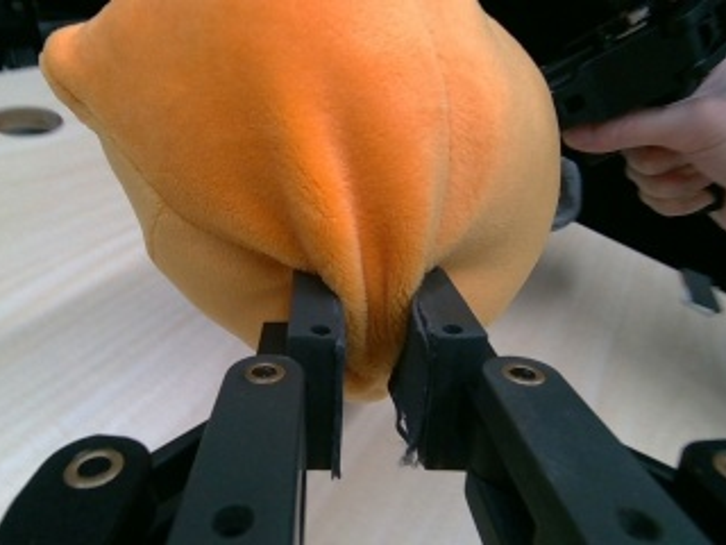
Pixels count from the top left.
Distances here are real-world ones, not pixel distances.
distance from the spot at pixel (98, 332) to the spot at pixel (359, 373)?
17.2cm
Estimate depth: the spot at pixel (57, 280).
23.6cm
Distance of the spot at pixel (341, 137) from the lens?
8.1cm
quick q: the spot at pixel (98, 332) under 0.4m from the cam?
yes
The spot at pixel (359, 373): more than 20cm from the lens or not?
no
